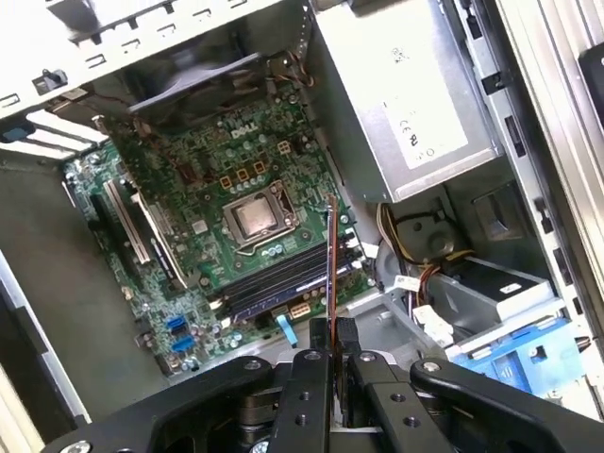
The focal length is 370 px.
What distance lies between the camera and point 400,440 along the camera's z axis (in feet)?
0.246

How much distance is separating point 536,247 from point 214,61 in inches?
9.97

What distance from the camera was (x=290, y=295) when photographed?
1.197 ft

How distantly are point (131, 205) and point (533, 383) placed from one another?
1.217ft

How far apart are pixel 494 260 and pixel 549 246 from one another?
0.324 ft

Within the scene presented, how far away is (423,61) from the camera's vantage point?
23.7cm

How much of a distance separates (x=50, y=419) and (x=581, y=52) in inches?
15.52

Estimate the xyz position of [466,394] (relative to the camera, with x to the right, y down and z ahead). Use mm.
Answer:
(43, 43, 96)

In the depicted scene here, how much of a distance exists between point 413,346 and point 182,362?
9.30 inches

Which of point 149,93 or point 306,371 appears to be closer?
point 306,371

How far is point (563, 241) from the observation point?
0.791ft

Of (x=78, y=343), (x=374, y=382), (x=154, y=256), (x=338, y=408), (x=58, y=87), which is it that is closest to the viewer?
(x=374, y=382)

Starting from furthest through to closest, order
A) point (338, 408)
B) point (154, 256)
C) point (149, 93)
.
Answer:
point (154, 256) → point (149, 93) → point (338, 408)

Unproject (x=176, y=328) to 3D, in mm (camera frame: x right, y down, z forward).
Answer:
(-130, 101, 383)

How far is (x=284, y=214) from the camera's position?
14.98 inches

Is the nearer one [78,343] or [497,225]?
[497,225]

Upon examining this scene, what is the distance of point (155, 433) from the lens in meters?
0.080

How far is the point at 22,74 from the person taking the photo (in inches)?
8.27

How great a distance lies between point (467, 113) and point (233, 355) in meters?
0.320

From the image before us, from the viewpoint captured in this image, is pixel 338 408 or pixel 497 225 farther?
pixel 497 225

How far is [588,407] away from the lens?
261 mm

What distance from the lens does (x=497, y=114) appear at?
0.233m

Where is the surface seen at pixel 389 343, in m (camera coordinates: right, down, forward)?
(0.097, 0.127, 0.418)
